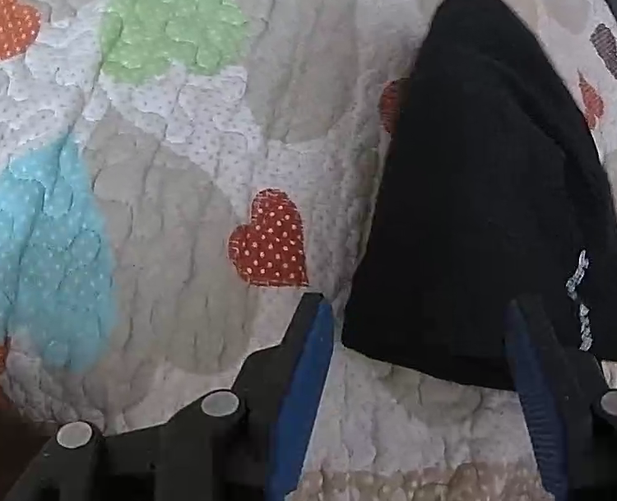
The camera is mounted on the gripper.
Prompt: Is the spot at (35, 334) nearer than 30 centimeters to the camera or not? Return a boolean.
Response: True

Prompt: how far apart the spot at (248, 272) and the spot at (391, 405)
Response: 9.4 centimeters

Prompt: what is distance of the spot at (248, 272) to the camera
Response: 22.7 centimeters

